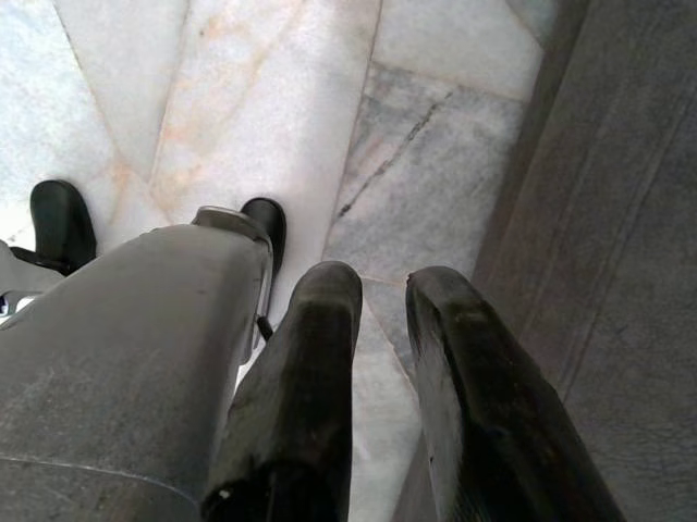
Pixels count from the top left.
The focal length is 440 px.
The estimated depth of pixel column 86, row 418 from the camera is 0.099 m.
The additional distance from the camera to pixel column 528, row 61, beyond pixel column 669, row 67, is 0.331 m.
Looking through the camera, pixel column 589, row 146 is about 0.313 m away.
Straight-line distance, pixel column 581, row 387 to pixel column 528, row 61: 0.488 m.
